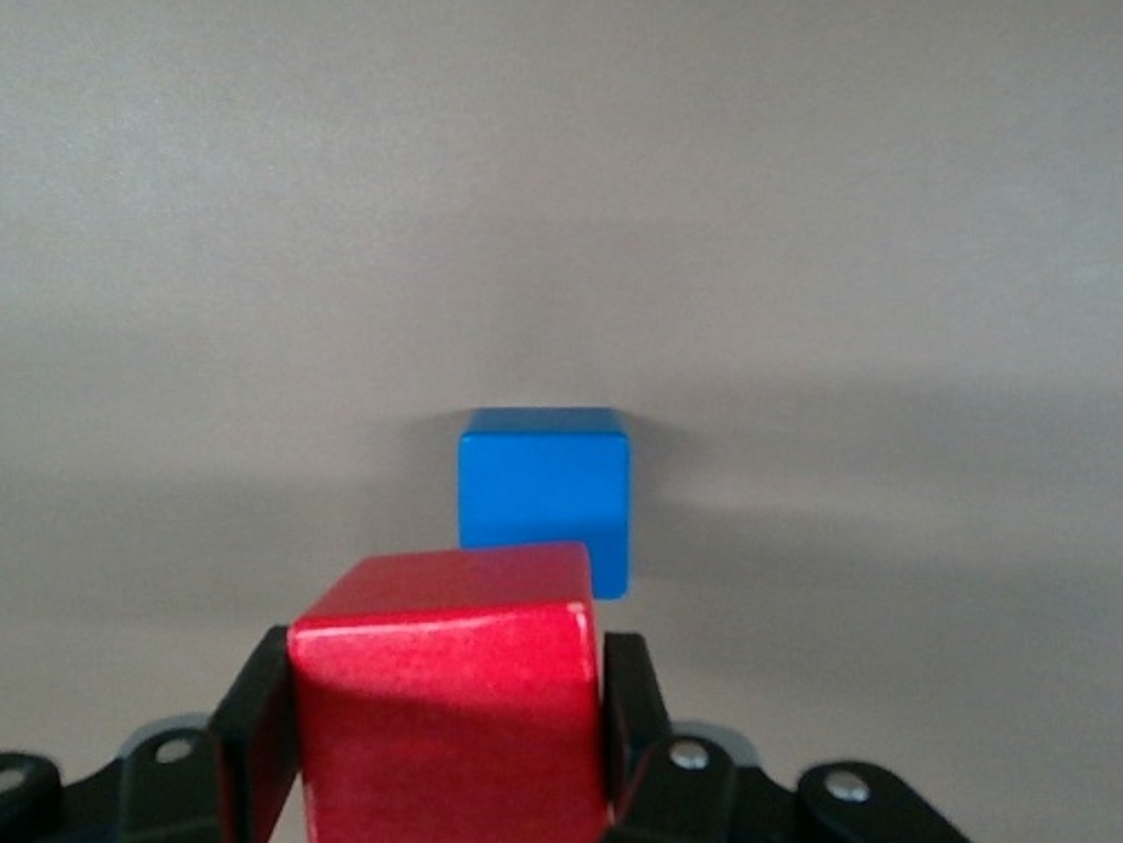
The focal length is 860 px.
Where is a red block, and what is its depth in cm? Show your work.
Position in the image: (448, 663)
Opposite edges: (302, 735), (597, 717)
Apparent size = sqrt((597 - 302)^2 + (735 - 717)^2) = 296 px
True size ≈ 4.9 cm
Distance from the camera = focal length * true size / apparent size = 860 * 4.9 / 296 = 14.2 cm
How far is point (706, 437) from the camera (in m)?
0.289
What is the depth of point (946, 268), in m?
0.278
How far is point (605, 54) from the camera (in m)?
0.275
